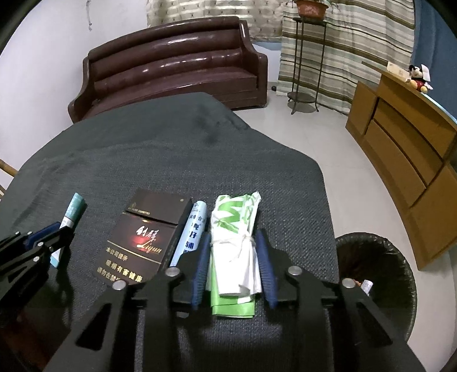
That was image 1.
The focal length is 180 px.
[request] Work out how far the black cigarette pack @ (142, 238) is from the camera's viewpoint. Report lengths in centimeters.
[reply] I'd estimate 11.6 cm.
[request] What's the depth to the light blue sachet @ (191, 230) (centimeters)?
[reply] It's roughly 11.9 cm from the lens.
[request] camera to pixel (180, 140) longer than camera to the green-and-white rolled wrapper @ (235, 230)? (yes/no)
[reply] yes
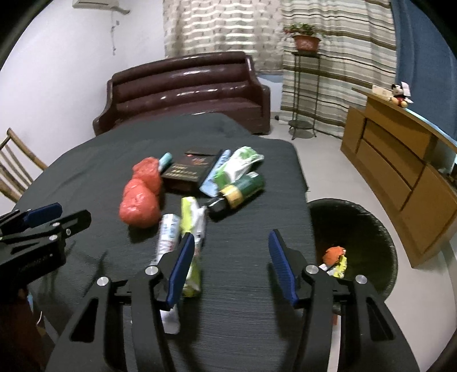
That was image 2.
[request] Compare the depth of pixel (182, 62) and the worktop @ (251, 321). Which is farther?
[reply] I'd go with pixel (182, 62).
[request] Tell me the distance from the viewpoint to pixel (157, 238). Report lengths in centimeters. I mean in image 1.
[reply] Approximately 11.6 cm.
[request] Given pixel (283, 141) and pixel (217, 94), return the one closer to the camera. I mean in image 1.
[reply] Pixel (283, 141), it seems.
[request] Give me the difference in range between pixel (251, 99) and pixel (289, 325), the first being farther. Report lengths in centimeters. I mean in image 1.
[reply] Close to 137.4 cm.
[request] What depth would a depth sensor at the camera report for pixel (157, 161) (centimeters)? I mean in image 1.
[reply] I'd estimate 20.4 cm.
